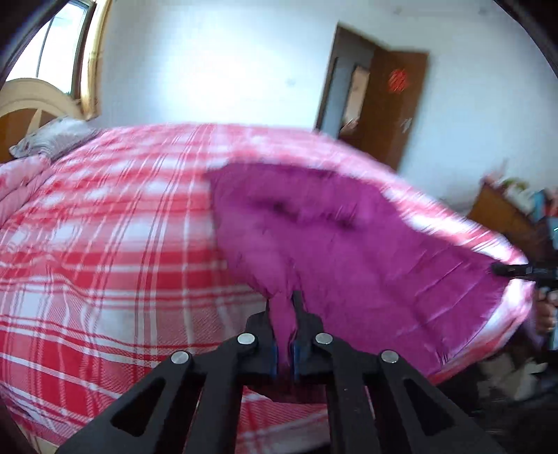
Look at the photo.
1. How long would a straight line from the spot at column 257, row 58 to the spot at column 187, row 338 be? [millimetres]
My estimate is 2402 millimetres.
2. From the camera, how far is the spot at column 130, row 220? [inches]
I'd estimate 11.7 inches.
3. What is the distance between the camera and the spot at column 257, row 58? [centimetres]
Somewhere near 163.9 centimetres.
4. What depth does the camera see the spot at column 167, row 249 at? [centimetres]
The depth is 26.1 centimetres.
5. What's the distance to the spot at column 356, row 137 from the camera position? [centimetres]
About 245.1 centimetres from the camera.
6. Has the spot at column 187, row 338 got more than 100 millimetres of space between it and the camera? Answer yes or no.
Yes.
